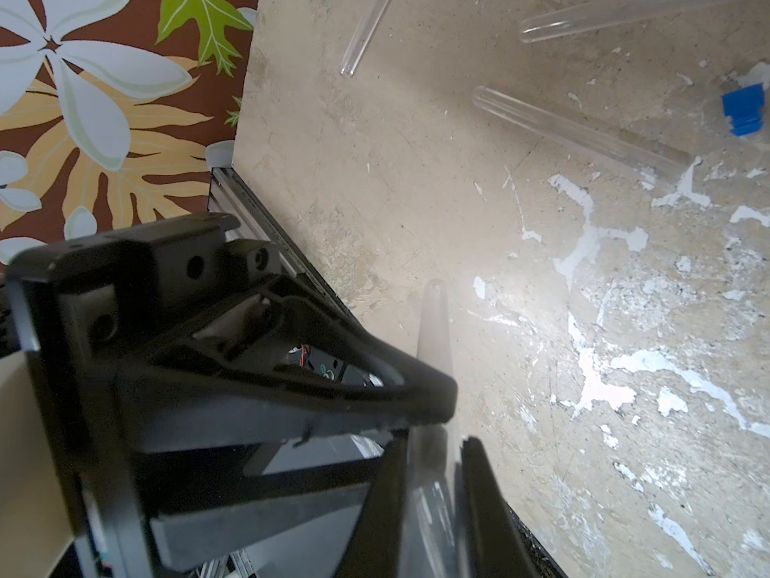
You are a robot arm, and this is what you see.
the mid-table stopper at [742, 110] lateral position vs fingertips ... Right: 15.1 centimetres.
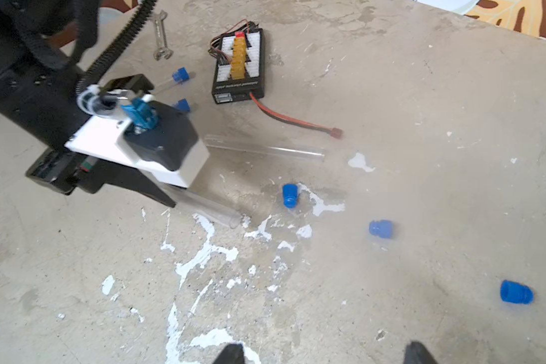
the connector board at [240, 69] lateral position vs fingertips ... Left: 11.5 centimetres.
